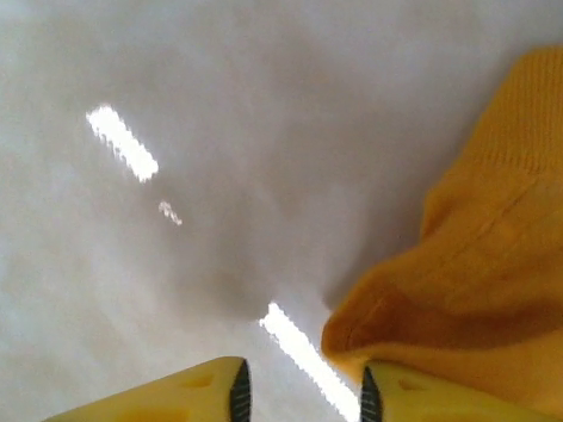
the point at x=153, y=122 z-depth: 9.1 centimetres.
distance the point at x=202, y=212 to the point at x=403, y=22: 5.3 centimetres.
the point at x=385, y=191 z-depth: 9.3 centimetres.
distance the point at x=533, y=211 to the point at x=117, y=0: 8.3 centimetres.
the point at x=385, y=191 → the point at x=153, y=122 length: 4.7 centimetres.
